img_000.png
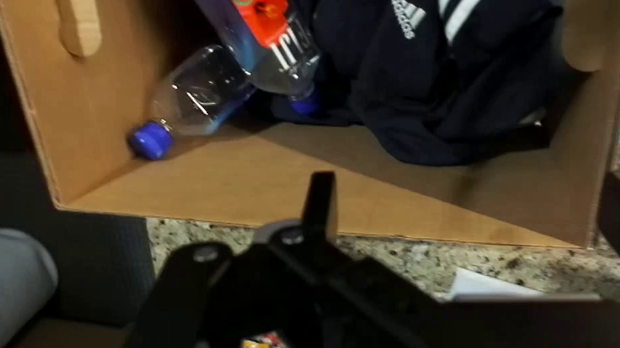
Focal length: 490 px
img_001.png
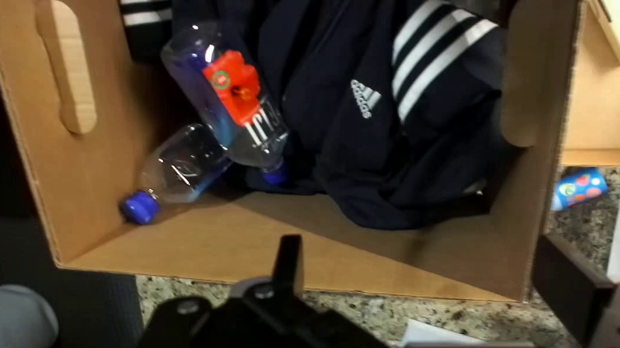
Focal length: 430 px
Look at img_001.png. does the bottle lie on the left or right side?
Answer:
left
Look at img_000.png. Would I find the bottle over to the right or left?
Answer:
left
